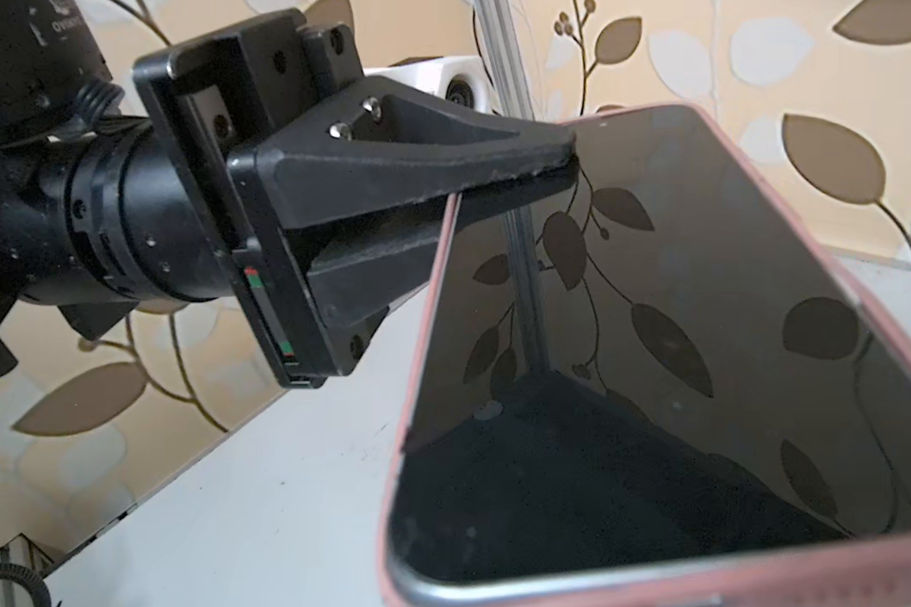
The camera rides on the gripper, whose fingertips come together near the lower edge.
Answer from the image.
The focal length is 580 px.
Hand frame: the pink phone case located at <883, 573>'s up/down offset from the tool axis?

Up 3.6 centimeters.

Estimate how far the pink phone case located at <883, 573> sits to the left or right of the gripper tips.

Right 3.8 centimeters.

